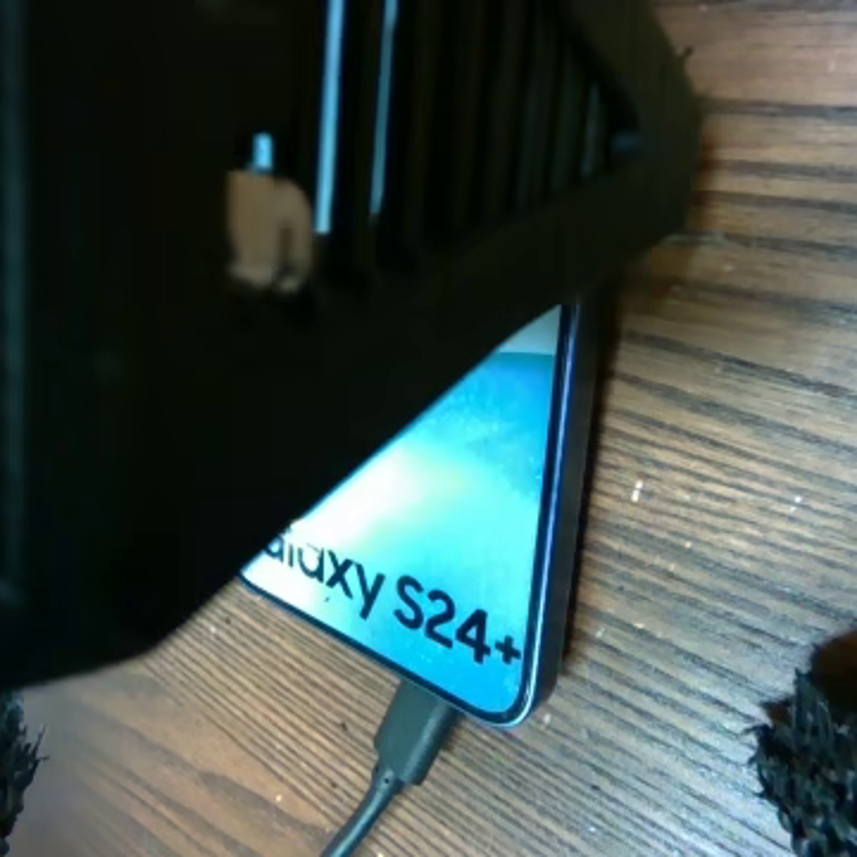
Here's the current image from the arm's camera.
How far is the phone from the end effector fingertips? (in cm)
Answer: 3.0
